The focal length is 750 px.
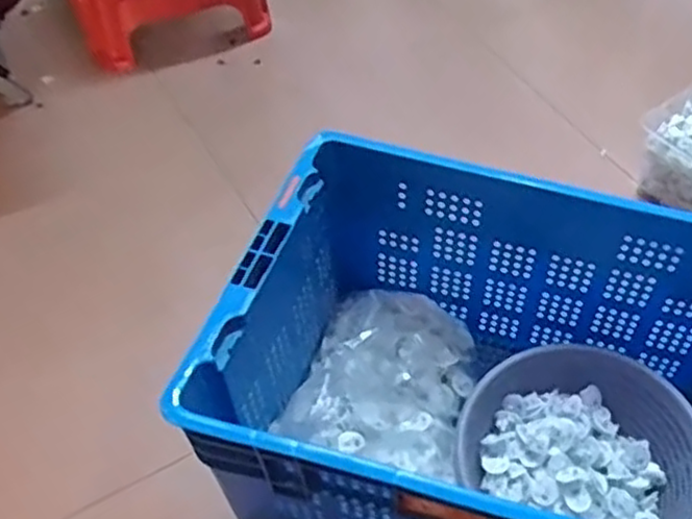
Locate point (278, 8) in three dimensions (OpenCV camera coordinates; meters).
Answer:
(-0.188, -0.731, 2.291)

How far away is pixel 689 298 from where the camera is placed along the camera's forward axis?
2.856 ft

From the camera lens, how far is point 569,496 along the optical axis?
842mm

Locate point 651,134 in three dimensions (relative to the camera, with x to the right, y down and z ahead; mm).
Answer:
(474, -194, 1127)

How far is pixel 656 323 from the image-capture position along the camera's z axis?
91.3cm

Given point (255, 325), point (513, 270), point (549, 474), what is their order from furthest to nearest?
1. point (513, 270)
2. point (549, 474)
3. point (255, 325)

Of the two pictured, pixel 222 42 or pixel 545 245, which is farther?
pixel 222 42

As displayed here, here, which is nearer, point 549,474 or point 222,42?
point 549,474

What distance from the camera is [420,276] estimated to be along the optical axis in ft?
3.337

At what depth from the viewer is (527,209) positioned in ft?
2.841

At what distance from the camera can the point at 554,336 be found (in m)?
0.996

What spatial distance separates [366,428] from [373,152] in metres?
0.320

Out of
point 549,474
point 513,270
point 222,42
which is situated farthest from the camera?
point 222,42

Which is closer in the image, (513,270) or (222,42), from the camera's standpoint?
(513,270)

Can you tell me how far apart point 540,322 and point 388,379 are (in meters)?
0.231

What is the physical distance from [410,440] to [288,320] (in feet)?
0.636

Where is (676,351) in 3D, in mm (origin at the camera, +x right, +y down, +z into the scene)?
(436, 121, 944)

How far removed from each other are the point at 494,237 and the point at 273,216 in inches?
10.86

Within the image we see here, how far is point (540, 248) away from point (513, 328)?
172mm

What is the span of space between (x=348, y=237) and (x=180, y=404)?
352 millimetres

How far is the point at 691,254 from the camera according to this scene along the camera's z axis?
817 mm

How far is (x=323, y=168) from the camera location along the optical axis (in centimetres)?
88.6

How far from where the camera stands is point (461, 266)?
967mm
